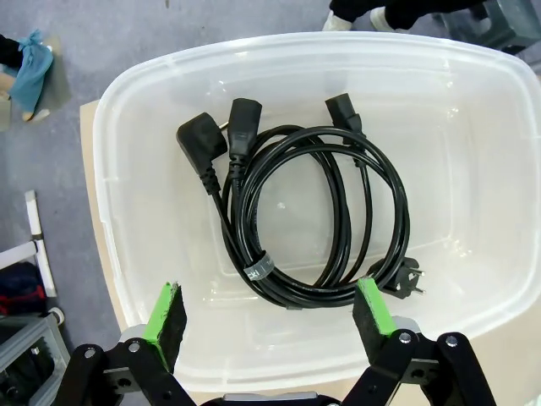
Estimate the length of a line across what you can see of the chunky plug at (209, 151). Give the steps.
Real size ≈ 3.2 cm
Endpoints: (190, 163), (226, 142)
Size in the image = √((226 − 190)² + (163 − 142)²) = 42 px
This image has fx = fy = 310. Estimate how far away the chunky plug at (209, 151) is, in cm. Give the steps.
Depth = focal length × real size ÷ size in the image = 310 × 3.2 ÷ 42 = 23.6 cm
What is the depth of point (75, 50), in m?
1.050
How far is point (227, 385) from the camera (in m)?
0.174
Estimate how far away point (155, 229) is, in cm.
21.7
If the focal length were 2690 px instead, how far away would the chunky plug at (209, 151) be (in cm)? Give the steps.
Depth = focal length × real size ÷ size in the image = 2690 × 3.2 ÷ 42 = 205.0 cm
